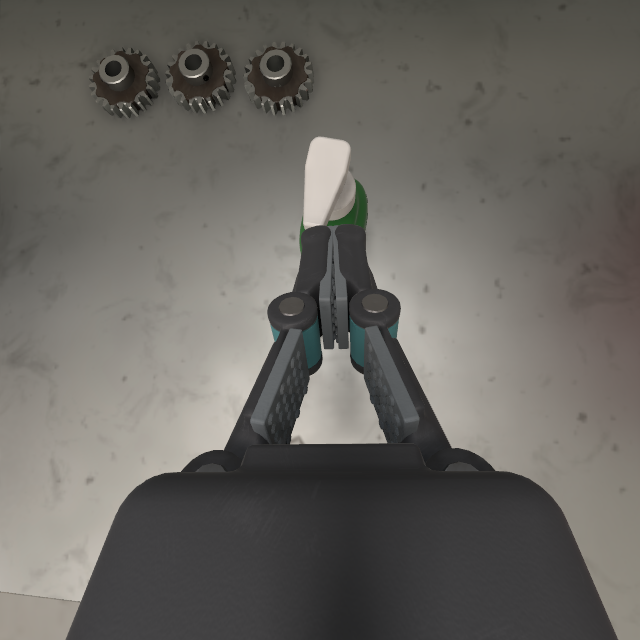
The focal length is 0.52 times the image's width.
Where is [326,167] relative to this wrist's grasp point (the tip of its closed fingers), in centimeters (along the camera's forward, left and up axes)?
(4.4, 0.2, 5.9)

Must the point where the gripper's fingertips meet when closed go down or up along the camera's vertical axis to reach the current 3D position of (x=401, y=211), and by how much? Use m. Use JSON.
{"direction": "up", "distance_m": 0.088}

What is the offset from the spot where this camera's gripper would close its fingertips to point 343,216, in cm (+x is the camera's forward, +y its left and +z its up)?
(8.9, -0.9, 4.7)

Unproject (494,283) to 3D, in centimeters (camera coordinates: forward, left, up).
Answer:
(32.9, -16.5, 3.5)

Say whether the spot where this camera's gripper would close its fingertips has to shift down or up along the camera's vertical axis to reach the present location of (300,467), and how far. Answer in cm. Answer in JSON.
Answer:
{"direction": "down", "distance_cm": 4.5}

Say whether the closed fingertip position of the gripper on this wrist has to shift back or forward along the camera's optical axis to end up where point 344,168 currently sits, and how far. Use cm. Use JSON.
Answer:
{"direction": "forward", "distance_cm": 4.4}

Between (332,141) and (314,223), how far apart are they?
0.146 feet

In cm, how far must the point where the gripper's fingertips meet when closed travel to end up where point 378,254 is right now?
21.6

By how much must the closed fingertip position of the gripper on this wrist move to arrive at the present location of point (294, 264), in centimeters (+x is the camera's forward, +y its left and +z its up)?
(21.0, 3.1, 3.6)

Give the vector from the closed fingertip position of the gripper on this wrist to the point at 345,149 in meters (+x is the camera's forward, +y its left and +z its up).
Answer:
(0.044, -0.007, 0.069)

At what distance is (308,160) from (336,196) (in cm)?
2.4

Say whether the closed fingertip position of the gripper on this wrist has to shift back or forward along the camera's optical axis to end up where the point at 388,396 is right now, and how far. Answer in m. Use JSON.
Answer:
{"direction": "back", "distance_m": 0.053}

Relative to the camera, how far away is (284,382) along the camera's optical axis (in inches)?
3.46

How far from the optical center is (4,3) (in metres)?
0.40

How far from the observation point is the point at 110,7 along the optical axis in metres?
0.39

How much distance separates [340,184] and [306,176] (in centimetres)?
1.8

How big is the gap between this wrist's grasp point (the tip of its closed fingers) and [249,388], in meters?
0.23

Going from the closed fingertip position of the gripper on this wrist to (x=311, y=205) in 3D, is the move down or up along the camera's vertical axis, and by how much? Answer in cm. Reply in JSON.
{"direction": "up", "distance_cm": 3.9}

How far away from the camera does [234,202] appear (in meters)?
0.36

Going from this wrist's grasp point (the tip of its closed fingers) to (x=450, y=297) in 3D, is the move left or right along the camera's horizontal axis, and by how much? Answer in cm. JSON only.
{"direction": "right", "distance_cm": 11.9}
